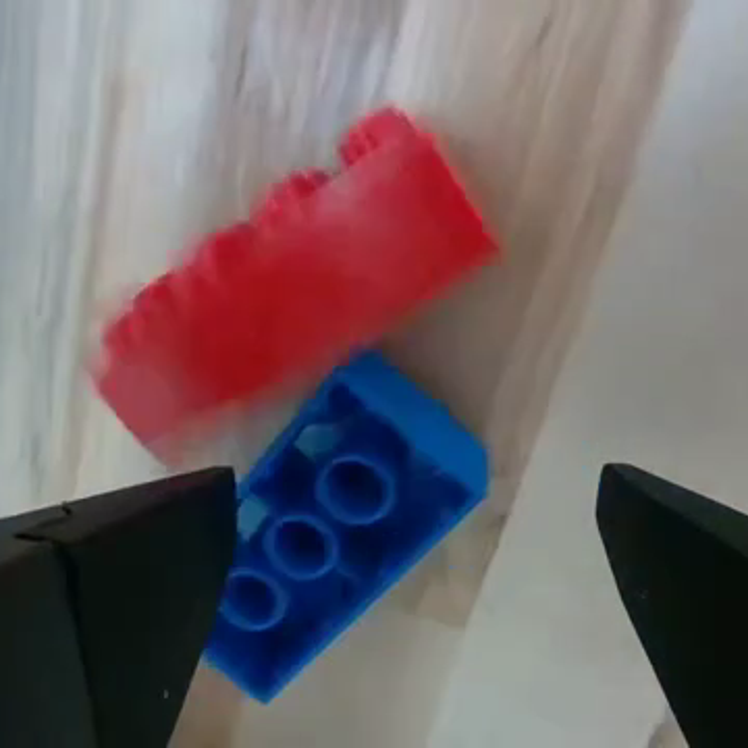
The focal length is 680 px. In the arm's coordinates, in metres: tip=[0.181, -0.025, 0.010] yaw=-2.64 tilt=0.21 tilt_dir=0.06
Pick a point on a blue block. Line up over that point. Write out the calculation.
Blue block: pixel (339, 522)
Where the gripper would land: (423, 477)
Gap right in the picture ≈ -0.014 m
Gap up in the picture ≈ -0.009 m
Picture right, in the arm's axes = (cos(yaw), sin(yaw)) = (cos(-2.64), sin(-2.64)) = (-0.877, -0.481)
Picture up, in the arm's axes = (-sin(yaw), cos(yaw)) = (0.481, -0.877)
Move = gap right * picture right + gap up * picture up = -0.014 * (-0.877, -0.481) + (-0.009) * (0.481, -0.877) = (0.008, 0.015) m
New position = tip + move = (0.181, -0.025) + (0.008, 0.015) = (0.189, -0.010) m
Length of the move = sqrt(0.008^2 + 0.015^2) = 0.017 m
Lined up to begin with (within 0.02 m)? 0.017 < 0.02, so yes
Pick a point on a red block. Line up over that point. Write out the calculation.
Red block: pixel (298, 281)
Where the gripper would land: (423, 477)
Gap right in the picture ≈ -0.020 m
Gap up in the picture ≈ 0.035 m
Picture right, in the arm's axes = (cos(yaw), sin(yaw)) = (cos(-2.64), sin(-2.64)) = (-0.877, -0.481)
Picture up, in the arm's axes = (-sin(yaw), cos(yaw)) = (0.481, -0.877)
Move = gap right * picture right + gap up * picture up = -0.020 * (-0.877, -0.481) + 0.035 * (0.481, -0.877) = (0.034, -0.021) m
New position = tip + move = (0.181, -0.025) + (0.034, -0.021) = (0.215, -0.046) m
Length of the move = sqrt(0.034^2 + (-0.021)^2) = 0.040 m
Lined up to begin with (within 0.02 m)? 0.040 >= 0.02, so no
